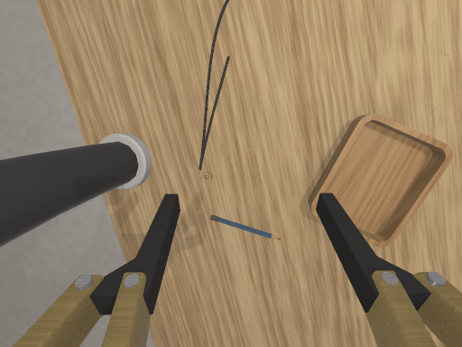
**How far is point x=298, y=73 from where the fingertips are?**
Around 25.6 centimetres

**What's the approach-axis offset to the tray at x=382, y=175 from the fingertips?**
Around 17.1 centimetres

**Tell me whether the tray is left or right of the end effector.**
Right

